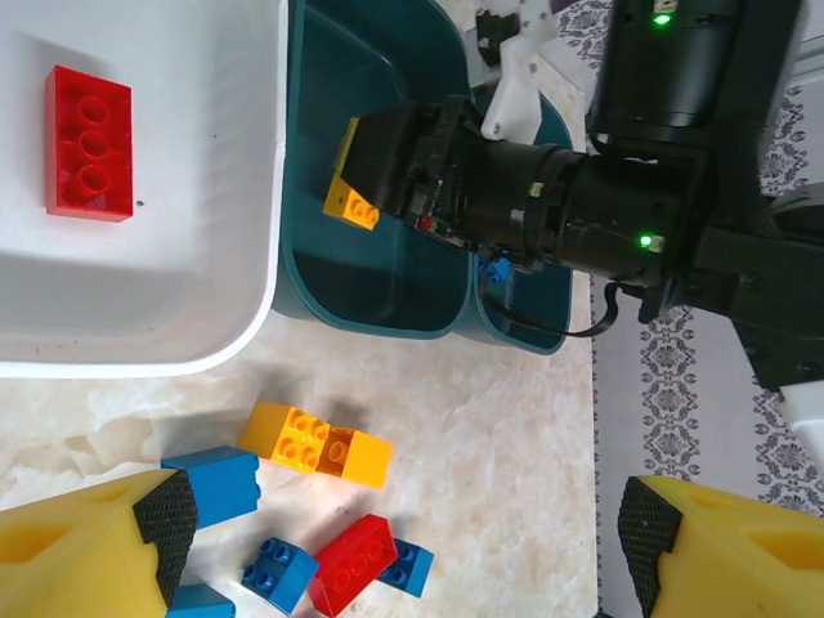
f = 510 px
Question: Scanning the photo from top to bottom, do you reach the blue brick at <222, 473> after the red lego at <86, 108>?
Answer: Yes

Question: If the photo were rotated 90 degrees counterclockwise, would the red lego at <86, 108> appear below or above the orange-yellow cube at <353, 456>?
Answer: Below

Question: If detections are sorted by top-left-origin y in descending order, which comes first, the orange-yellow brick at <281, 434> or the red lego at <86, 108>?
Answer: The orange-yellow brick

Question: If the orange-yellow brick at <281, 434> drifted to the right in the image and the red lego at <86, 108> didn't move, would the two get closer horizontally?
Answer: No

